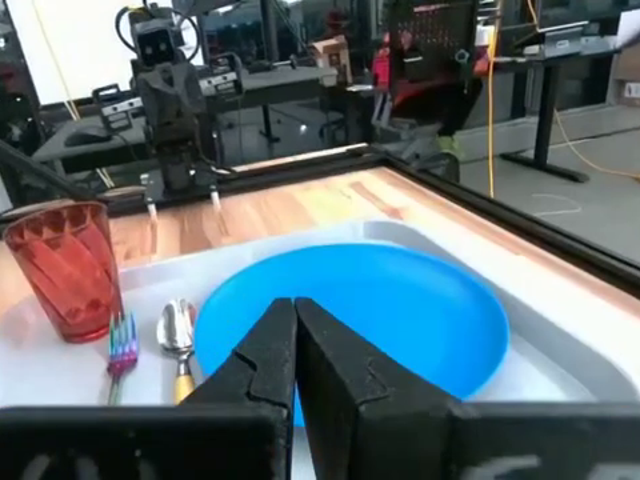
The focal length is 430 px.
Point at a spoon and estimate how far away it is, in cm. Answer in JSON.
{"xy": [175, 327], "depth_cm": 37.1}
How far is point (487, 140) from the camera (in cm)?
339.8
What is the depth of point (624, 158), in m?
2.843
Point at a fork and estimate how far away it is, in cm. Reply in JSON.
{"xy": [122, 326], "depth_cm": 40.1}
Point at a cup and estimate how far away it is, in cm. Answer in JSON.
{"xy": [56, 239], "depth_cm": 34.5}
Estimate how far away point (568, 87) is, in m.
3.887
